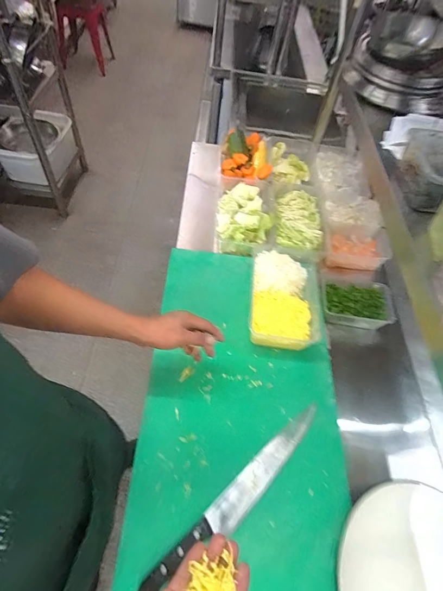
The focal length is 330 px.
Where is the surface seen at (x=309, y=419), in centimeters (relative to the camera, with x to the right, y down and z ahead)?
(18.1, 25.3, 66.8)

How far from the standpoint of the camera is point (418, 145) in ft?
2.119

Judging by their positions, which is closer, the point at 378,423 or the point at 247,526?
the point at 247,526

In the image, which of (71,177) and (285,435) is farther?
(71,177)

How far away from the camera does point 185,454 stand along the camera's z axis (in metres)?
0.608

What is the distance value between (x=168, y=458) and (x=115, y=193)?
194.7 cm

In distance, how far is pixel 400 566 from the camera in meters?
0.527

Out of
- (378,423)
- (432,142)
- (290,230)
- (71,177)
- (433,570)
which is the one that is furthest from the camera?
(71,177)

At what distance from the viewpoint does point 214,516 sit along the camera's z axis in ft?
1.819

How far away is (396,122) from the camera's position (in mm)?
747

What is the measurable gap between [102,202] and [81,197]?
130 millimetres

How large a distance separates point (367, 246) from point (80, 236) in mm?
1665

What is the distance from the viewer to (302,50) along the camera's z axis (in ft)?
5.542

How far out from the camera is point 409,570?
523 mm

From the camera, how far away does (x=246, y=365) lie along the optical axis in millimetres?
718

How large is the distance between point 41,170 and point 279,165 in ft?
4.312

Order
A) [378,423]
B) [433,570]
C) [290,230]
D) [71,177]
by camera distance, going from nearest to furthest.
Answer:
1. [433,570]
2. [378,423]
3. [290,230]
4. [71,177]

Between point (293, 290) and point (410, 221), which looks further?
point (293, 290)

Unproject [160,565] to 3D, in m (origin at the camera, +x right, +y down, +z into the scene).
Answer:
(-0.093, 0.413, 0.498)

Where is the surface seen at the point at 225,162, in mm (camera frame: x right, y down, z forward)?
(11, -434, 1062)

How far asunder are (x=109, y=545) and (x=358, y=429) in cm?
56.5

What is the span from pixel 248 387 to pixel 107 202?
71.85 inches

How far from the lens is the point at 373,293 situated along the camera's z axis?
2.736 ft
